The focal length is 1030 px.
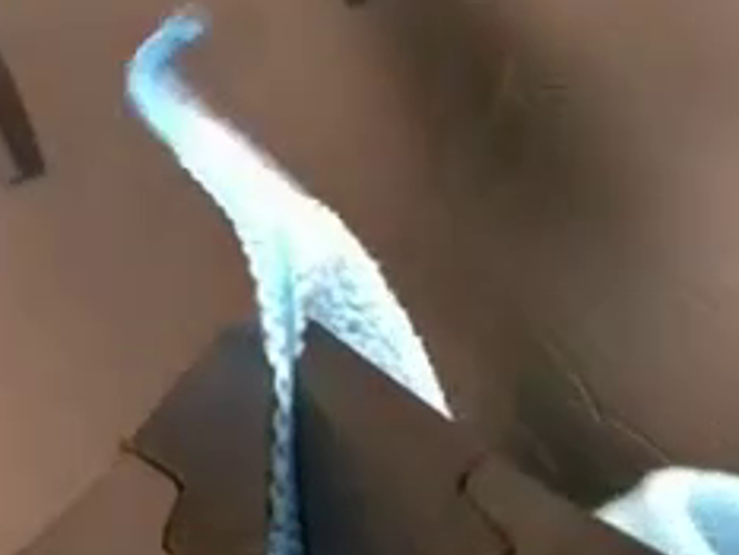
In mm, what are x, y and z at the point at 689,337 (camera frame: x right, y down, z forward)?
(64, 12, 231)

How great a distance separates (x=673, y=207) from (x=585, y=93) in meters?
0.032

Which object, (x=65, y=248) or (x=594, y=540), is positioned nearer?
(x=594, y=540)

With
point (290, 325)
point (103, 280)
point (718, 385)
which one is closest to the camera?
point (290, 325)

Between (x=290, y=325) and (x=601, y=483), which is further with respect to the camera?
(x=601, y=483)

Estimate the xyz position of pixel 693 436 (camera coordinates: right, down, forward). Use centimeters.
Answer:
(6.3, 3.1, 22.8)

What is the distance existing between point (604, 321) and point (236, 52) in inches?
4.69

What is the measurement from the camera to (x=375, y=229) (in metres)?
0.256

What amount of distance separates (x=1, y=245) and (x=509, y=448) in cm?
15.7

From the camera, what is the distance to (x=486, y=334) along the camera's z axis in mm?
243

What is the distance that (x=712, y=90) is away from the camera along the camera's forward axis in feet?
0.781

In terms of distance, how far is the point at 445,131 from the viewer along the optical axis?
255 millimetres

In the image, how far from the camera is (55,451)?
276 mm

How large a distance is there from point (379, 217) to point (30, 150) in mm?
136

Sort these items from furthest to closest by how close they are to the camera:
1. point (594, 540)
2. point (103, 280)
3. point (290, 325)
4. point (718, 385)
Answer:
point (103, 280) → point (718, 385) → point (290, 325) → point (594, 540)

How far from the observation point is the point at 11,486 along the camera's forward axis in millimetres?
279

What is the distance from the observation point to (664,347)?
0.232 m

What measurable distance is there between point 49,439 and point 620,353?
14.9 centimetres

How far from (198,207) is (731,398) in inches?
5.24

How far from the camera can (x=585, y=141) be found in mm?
244

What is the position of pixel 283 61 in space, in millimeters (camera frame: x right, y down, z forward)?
(-23, -58, 274)

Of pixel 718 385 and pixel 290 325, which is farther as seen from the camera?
pixel 718 385

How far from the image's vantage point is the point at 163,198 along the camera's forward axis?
27.8cm
